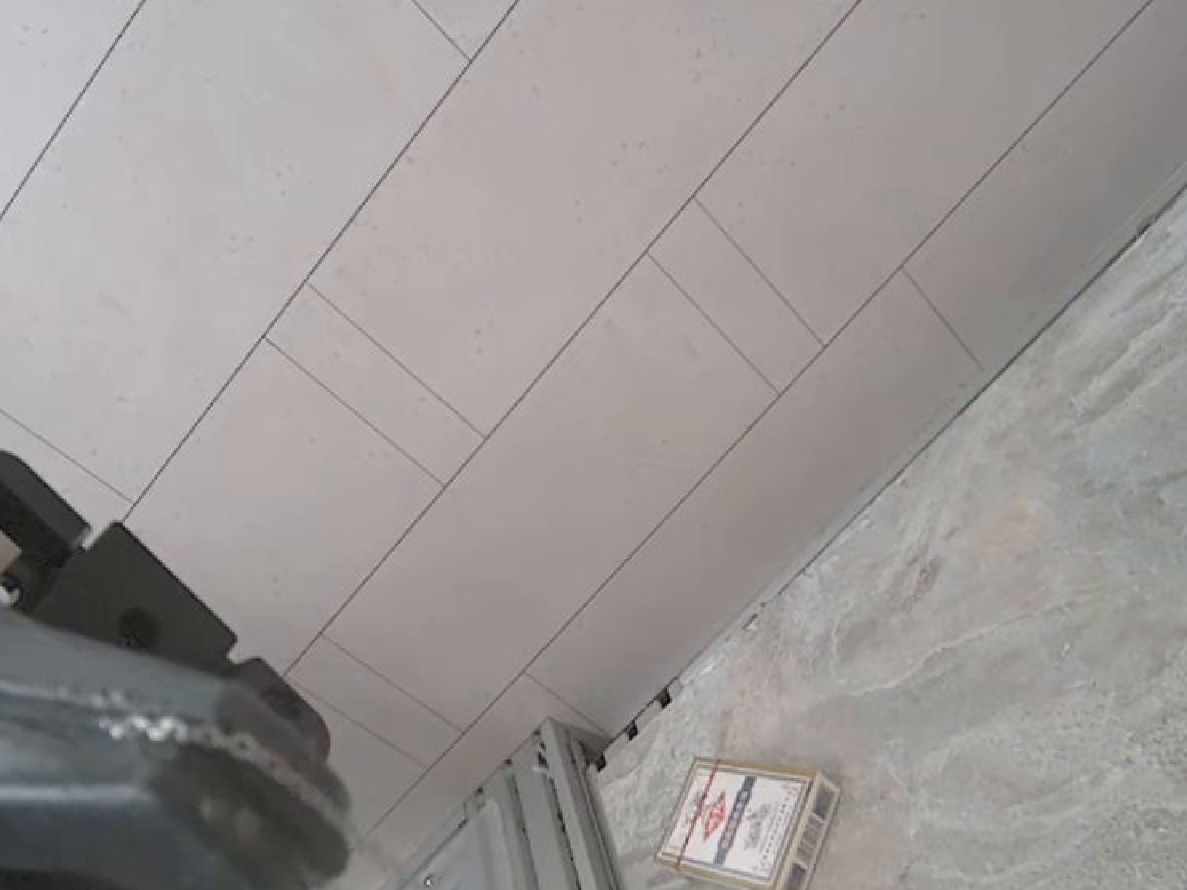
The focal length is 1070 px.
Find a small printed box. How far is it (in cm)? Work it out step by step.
Location: (746, 829)
Endpoints: (731, 883), (763, 768)
Span in the image = sqrt((763 - 731)^2 + (883 - 768)^2) = 119 px
Actual span ≈ 5.7 cm
Depth = focal length * actual span / span in the image = 1070 * 5.7 / 119 = 51.3 cm
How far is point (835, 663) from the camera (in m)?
0.581
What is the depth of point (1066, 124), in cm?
62.5
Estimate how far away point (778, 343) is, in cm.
66.3
